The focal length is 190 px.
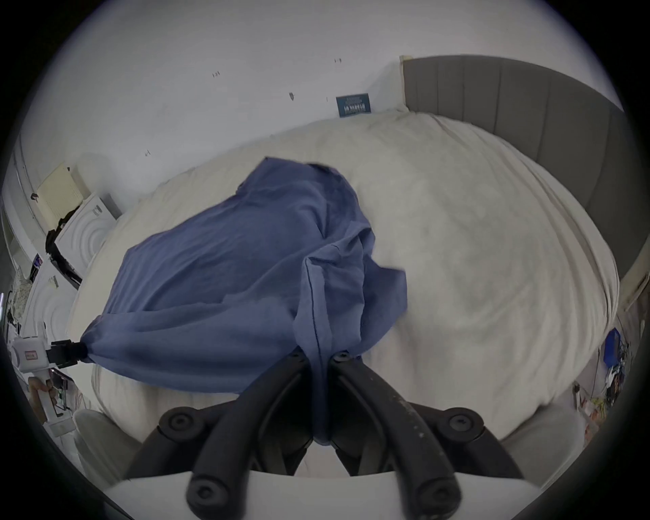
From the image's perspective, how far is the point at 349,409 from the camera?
0.064m

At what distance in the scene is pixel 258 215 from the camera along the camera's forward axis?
11.33 inches

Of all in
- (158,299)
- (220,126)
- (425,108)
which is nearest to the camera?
(158,299)

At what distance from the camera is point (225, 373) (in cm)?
13.9

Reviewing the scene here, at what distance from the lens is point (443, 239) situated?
20.2 centimetres

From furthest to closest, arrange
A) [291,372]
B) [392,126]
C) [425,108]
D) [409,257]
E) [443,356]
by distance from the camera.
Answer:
[425,108], [392,126], [409,257], [443,356], [291,372]

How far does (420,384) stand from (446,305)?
77 mm

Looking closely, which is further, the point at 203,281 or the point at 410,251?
the point at 203,281

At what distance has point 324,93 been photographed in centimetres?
74.7

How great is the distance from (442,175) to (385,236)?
0.611 ft

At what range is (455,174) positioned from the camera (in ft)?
0.884

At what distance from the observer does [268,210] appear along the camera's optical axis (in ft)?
0.943

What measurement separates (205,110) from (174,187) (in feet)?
1.569

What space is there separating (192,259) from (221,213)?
107 mm

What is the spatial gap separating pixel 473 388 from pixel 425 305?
92 mm

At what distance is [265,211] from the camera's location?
287mm

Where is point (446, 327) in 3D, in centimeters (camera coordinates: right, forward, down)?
(10.9, 14.4, 6.0)

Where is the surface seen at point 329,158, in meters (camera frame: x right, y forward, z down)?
(0.009, 0.396, -0.231)

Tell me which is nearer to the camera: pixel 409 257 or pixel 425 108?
pixel 409 257

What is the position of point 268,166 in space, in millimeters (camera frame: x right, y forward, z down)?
(-105, 318, -174)

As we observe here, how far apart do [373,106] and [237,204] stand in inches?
38.61

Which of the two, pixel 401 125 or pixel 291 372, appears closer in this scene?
pixel 291 372

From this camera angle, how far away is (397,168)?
31.3 cm
